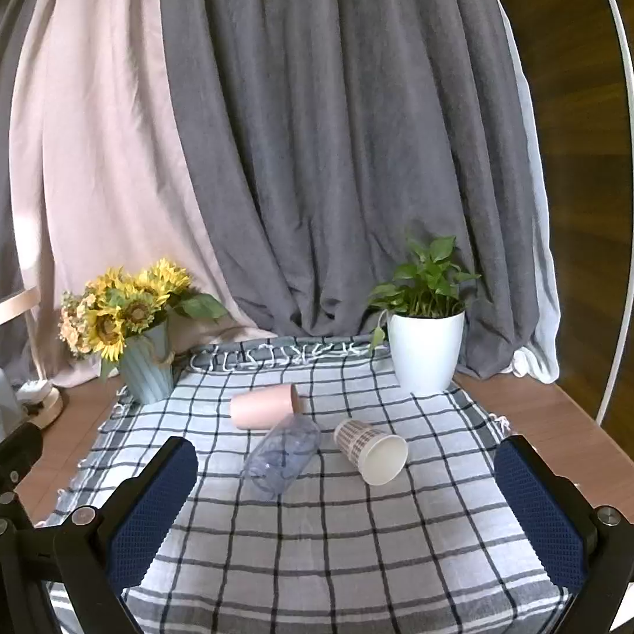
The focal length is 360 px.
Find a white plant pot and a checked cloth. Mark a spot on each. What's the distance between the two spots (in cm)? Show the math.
White plant pot: at (425, 351), depth ≈ 59.5 cm
Checked cloth: at (317, 553), depth ≈ 35.3 cm
Gap in the image plane ≈ 27.4 cm
Depth gap = 59.5 - 35.3 = 24.2 cm
Straight-line distance = √(gap in the image plane² + depth gap²) = √(27.4² + 24.2²) = 36.6 cm
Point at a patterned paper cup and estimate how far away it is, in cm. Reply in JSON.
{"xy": [372, 449], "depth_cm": 42.9}
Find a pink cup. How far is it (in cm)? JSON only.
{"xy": [262, 405], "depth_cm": 54.8}
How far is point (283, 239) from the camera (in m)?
0.687
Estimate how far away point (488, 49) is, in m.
0.450
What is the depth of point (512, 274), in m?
0.596
